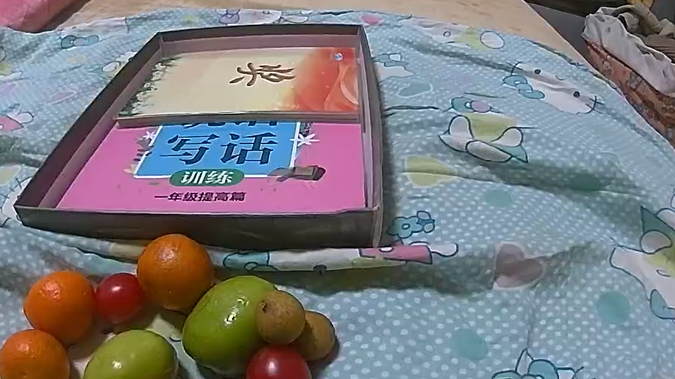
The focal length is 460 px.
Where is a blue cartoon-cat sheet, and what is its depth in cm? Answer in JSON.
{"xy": [557, 256], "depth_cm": 23.7}
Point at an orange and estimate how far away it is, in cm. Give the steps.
Location: (175, 272)
Edge pixels: (149, 298), (199, 244)
Apparent span = sqrt((199 - 149)**2 + (298 - 244)**2) = 74 px
Physical span ~ 3.9 cm
Depth = focal length * physical span / apparent span = 460 * 3.9 / 74 = 24.2 cm
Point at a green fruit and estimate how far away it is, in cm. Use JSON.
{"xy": [129, 377], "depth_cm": 19.7}
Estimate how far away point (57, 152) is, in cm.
30.4
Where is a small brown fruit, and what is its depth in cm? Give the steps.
Location: (279, 313)
Edge pixels: (281, 291), (281, 344)
Apparent span = 344 - 291 = 53 px
Physical span ~ 2.3 cm
Depth = focal length * physical span / apparent span = 460 * 2.3 / 53 = 20.0 cm
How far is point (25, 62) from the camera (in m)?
0.502
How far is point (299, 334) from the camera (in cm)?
20.3
